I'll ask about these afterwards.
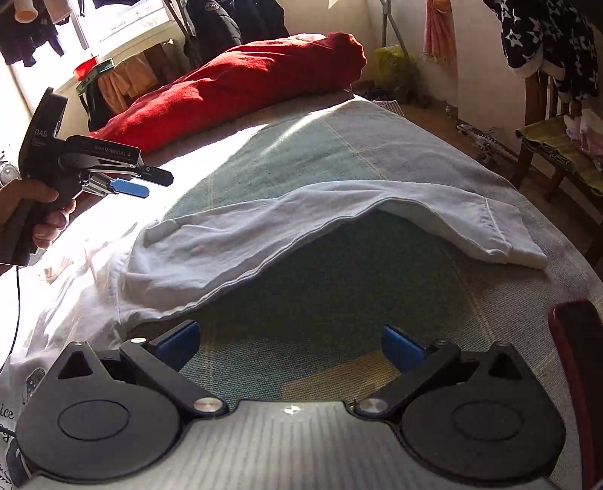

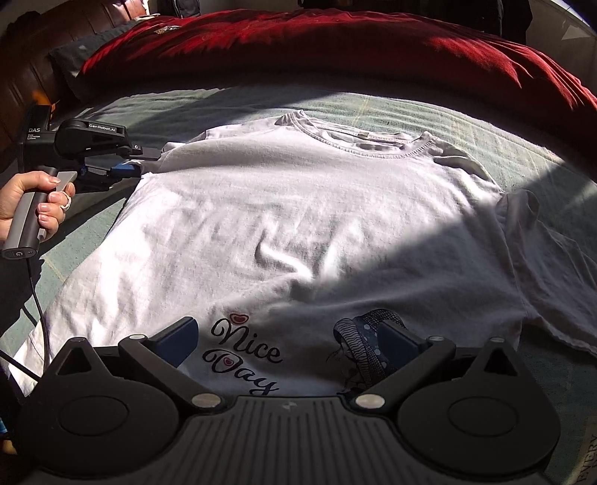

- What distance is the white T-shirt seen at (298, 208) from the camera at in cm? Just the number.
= 27.2
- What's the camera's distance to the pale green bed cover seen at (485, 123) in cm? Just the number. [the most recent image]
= 36.7
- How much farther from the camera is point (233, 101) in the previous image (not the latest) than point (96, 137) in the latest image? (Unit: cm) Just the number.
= 30.3
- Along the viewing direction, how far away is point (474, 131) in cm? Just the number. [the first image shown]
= 114.8
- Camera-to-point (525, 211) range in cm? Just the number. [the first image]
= 23.5
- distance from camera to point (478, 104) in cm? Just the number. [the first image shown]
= 108.4
